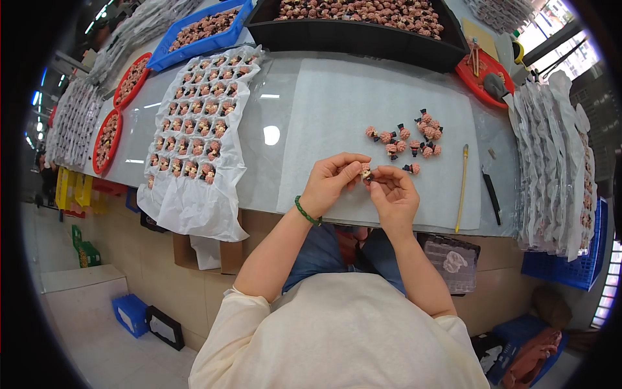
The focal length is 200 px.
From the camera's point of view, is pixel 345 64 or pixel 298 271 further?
pixel 298 271

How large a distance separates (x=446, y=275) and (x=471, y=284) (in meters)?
0.169

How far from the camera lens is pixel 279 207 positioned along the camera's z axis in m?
0.337

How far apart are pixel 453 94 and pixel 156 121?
715mm

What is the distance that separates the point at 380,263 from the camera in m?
0.478

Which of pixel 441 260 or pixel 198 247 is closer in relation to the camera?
pixel 441 260

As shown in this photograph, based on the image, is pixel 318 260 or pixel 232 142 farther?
pixel 318 260

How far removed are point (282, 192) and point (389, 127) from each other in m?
0.227

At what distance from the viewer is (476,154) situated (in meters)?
0.329

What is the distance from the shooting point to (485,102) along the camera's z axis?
34.7 cm

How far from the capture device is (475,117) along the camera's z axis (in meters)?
0.339

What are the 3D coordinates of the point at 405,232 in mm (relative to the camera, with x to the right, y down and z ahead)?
(119, 57, 274)

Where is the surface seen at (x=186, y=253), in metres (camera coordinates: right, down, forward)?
(-0.827, 0.354, 0.944)

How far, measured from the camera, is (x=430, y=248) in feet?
3.049

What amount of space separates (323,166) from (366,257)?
0.344 metres

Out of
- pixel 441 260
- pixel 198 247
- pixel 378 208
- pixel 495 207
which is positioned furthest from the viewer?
pixel 198 247

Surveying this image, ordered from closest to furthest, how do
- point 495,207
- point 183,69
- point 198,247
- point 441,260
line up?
point 495,207, point 183,69, point 441,260, point 198,247

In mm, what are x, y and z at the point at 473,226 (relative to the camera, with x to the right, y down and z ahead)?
(297, 64, 313)

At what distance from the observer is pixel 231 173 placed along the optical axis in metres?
0.325

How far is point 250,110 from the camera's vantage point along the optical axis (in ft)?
1.203

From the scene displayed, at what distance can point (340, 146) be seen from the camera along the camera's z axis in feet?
1.137

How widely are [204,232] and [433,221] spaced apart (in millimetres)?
421

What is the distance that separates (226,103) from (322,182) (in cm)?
26.8
